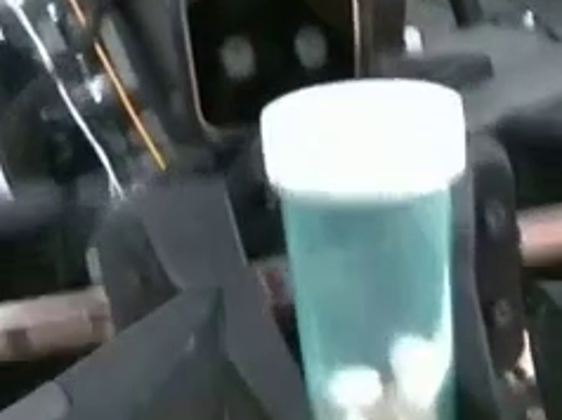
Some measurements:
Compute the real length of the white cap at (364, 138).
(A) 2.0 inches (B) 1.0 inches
(B)

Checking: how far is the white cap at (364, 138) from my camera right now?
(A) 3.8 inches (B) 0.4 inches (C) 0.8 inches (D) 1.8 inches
(A)

